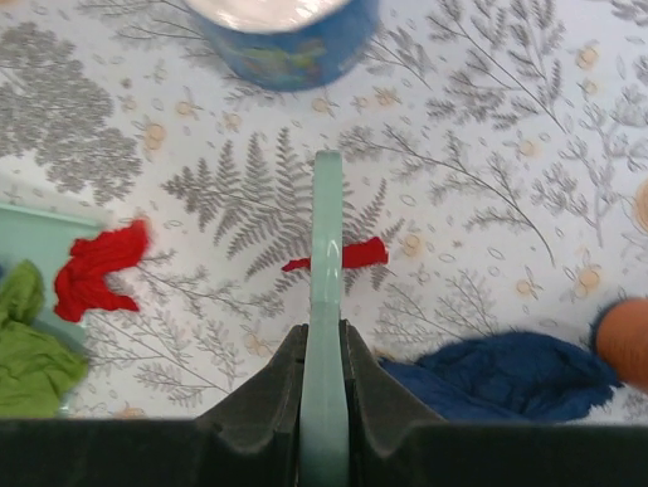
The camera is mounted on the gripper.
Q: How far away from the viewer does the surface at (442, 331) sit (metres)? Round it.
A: 0.32 m
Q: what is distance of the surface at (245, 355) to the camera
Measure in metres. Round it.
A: 0.33 m
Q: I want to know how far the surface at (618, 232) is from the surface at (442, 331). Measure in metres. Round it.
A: 0.13 m
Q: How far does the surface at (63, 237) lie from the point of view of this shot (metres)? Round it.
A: 0.32 m
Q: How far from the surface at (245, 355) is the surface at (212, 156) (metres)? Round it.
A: 0.13 m
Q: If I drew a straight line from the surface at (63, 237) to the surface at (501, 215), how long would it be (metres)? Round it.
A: 0.29 m
